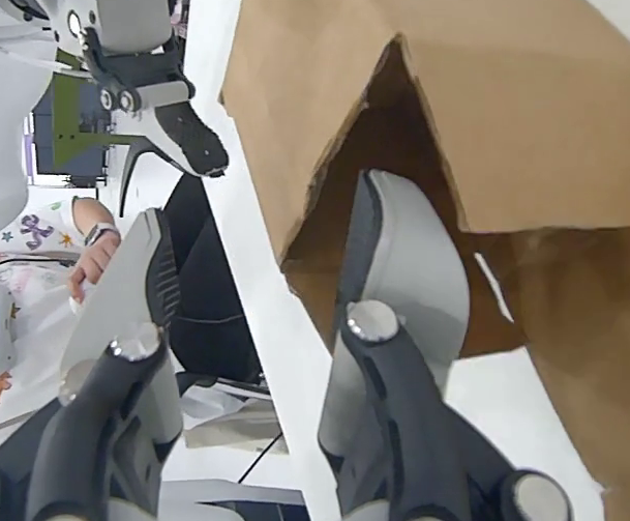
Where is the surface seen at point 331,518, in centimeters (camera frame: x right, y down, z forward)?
(1.0, 16.3, 33.4)

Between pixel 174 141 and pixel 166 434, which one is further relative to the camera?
pixel 174 141

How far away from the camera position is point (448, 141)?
8.2 centimetres

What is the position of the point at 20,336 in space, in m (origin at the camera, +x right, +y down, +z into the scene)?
(-0.466, 0.116, 0.757)

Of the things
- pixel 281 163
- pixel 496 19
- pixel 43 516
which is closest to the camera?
pixel 43 516

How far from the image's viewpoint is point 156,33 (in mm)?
216

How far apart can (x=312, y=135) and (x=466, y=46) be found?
40mm

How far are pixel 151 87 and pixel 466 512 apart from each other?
0.206 metres

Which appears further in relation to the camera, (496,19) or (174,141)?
(174,141)

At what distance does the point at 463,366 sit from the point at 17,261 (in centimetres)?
81.3

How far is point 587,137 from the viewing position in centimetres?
10.3

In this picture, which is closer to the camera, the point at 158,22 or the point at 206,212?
the point at 158,22

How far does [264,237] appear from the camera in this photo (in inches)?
15.63

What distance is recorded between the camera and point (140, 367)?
8.0 centimetres

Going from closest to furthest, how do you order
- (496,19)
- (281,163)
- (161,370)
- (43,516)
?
1. (43,516)
2. (161,370)
3. (496,19)
4. (281,163)

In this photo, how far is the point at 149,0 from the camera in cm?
20.3

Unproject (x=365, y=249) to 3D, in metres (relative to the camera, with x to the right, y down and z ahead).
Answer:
(0.010, -0.003, 0.097)

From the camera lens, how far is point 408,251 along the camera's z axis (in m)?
0.094

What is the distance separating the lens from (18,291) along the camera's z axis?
0.773 metres

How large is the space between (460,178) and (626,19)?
0.089 m

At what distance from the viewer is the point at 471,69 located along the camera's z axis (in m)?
0.088

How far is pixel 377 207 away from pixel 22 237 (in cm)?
87.6

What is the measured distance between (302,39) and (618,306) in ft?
0.363
